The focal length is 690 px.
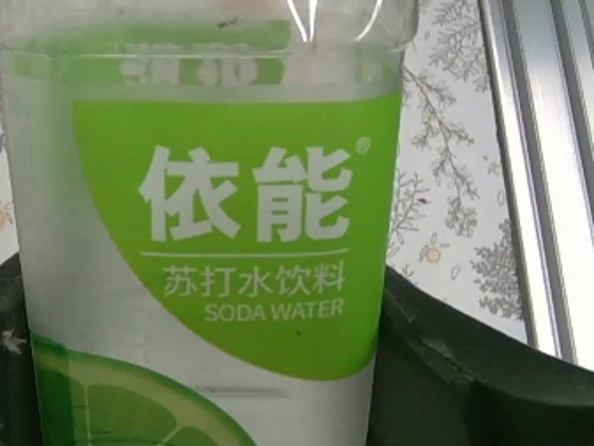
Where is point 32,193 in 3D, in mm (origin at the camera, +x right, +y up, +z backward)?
(-34, 4, -86)

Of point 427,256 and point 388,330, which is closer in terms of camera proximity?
point 388,330

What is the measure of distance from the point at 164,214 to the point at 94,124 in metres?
0.014

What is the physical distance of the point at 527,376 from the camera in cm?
7.9

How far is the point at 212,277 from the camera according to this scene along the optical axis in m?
0.087

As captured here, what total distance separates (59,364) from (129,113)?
0.126 ft

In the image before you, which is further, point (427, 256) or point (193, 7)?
point (427, 256)

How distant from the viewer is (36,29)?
3.02 inches

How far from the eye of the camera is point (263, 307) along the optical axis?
89 mm

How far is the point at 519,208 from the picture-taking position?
1.330 feet

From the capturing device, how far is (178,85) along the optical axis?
7.8 centimetres

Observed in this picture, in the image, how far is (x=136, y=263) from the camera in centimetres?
8.6

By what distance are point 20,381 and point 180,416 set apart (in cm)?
2.6

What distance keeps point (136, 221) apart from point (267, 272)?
0.69 inches

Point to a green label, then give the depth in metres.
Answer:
[203,230], 0.084 metres

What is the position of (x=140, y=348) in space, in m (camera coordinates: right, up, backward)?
(-0.021, -0.016, -0.090)

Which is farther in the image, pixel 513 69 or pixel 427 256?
pixel 513 69

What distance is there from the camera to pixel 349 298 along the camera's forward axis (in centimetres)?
9.3
